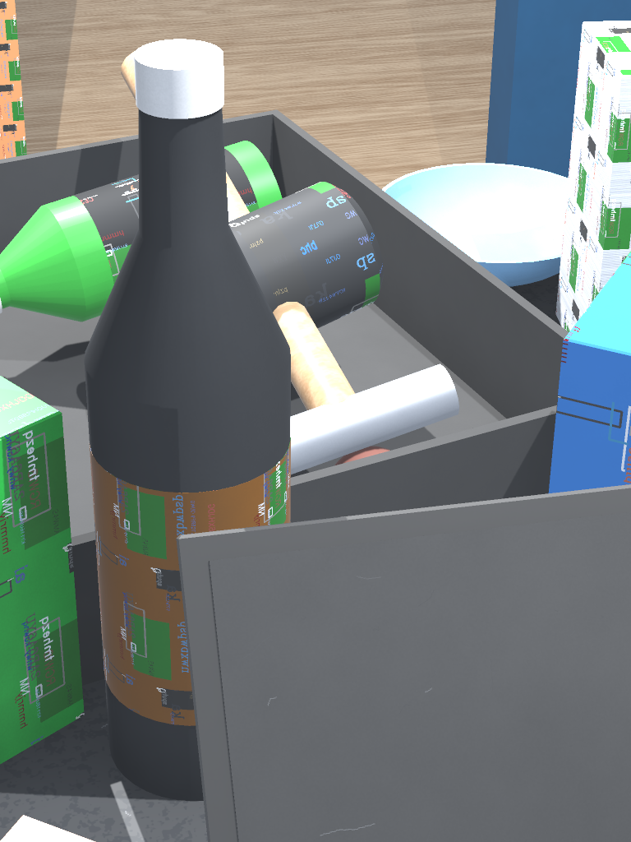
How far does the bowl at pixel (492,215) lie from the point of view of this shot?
roughly 1180 mm
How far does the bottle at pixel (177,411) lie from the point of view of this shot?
roughly 626 mm
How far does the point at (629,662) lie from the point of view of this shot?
roughly 597 mm
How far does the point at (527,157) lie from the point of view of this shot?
roughly 2716 mm
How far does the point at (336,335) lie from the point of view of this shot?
roughly 1051 mm
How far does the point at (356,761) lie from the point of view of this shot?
roughly 579 mm
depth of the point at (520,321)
roughly 936 mm
